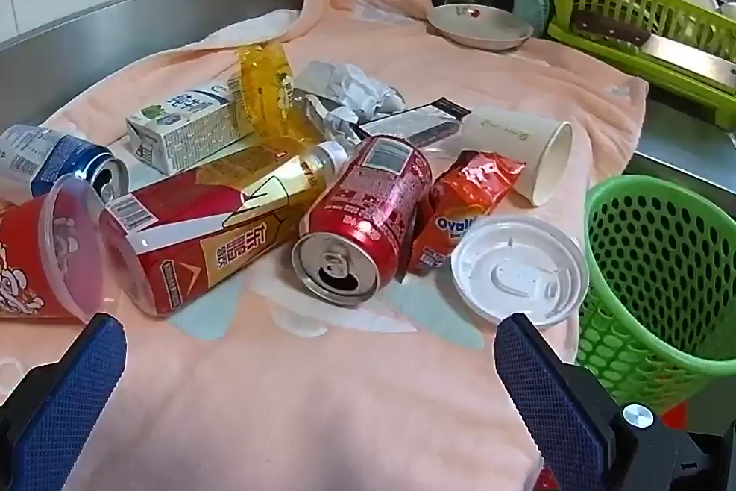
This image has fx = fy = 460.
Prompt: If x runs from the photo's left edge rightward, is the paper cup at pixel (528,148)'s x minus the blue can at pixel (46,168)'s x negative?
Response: No.

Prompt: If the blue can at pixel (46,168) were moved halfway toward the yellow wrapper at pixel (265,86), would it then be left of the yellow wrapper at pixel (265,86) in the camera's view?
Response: Yes.

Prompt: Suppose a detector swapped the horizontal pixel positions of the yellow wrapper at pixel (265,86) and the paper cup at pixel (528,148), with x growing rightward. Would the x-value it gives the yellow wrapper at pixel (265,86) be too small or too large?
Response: Too large.

